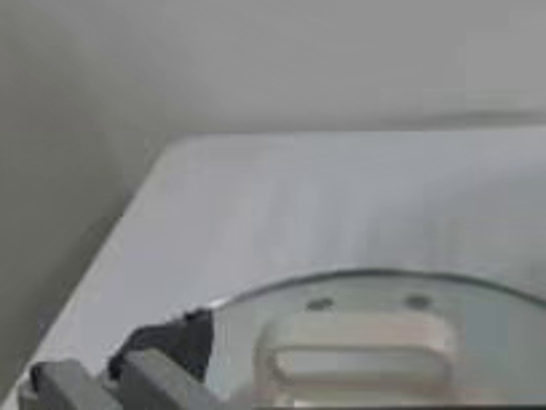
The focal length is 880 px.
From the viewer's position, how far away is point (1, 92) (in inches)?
30.44

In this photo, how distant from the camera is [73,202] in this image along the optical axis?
808 mm

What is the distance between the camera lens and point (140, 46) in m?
0.732

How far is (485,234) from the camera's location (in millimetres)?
546

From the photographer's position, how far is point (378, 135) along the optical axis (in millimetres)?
698

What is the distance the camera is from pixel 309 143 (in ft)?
2.286

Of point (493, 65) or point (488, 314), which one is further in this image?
point (493, 65)

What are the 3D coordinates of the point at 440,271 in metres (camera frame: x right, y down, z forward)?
(0.097, 0.038, 0.508)

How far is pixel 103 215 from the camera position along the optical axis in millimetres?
809

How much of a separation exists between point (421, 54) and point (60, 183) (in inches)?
13.44

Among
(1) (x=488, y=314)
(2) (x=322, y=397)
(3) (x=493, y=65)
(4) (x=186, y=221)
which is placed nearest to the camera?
(2) (x=322, y=397)

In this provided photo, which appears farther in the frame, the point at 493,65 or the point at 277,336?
the point at 493,65

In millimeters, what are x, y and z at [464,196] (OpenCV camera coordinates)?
(131, -6, 592)

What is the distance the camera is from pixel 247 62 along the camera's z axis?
0.721 metres

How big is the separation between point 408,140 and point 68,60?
0.295 meters

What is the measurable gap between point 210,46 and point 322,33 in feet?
0.310

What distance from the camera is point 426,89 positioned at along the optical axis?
27.62 inches

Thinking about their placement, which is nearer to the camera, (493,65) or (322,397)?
(322,397)

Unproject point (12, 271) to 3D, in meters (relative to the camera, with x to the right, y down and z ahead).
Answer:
(-0.242, 0.060, 0.854)

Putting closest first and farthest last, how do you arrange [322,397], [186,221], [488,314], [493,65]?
[322,397] < [488,314] < [186,221] < [493,65]

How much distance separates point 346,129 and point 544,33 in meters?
0.179

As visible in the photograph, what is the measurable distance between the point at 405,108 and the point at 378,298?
0.264 metres

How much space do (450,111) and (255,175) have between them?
0.173 metres
